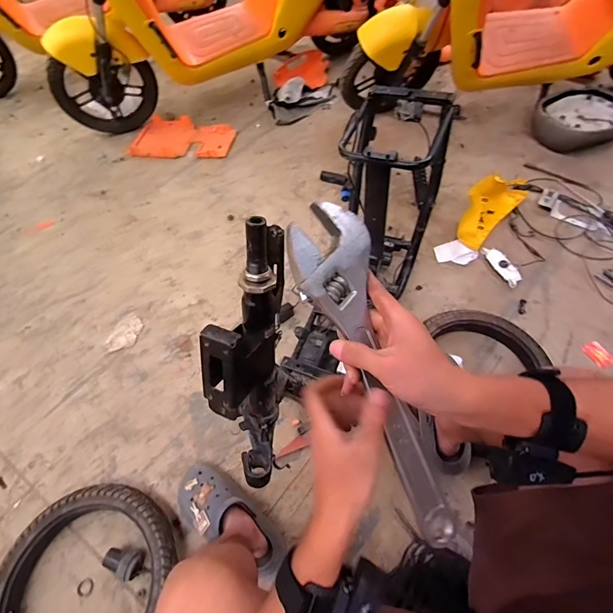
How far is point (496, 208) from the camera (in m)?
1.128
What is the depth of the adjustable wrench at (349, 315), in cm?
36.2
